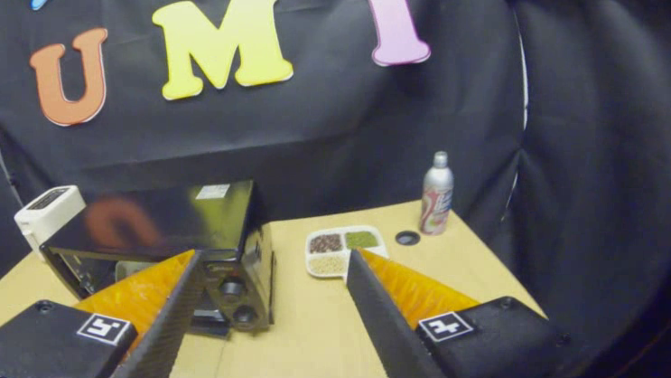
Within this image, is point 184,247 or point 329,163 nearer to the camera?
point 184,247

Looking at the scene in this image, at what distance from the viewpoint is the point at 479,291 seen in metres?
0.420

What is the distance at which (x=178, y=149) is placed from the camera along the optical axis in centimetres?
63.8

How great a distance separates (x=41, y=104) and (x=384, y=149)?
1.025 m

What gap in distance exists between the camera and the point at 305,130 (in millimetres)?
676

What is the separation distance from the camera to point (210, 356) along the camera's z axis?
331 mm

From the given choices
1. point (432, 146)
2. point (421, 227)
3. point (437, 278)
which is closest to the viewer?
point (437, 278)

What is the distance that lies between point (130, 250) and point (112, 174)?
1.672 ft

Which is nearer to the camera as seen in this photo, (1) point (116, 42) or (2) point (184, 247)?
(2) point (184, 247)

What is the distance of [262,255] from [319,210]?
0.365 metres

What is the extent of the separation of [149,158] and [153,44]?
1.113 feet

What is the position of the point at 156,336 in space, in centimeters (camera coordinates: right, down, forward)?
(-5.4, 6.0, 7.1)

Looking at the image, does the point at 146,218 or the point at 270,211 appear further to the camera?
the point at 270,211

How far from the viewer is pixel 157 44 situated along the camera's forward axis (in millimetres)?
515

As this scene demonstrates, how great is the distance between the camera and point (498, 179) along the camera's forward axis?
0.844 meters

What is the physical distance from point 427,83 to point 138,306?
756 mm

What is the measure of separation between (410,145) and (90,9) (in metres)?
0.977

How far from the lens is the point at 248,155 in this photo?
681 mm

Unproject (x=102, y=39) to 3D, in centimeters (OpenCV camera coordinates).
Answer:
(-58.0, -41.9, 45.6)

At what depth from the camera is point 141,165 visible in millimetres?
632

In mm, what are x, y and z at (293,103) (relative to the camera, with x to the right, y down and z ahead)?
(-96, -225, 643)

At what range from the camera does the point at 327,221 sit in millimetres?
685

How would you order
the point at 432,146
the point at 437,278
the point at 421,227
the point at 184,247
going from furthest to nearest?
the point at 432,146, the point at 421,227, the point at 437,278, the point at 184,247
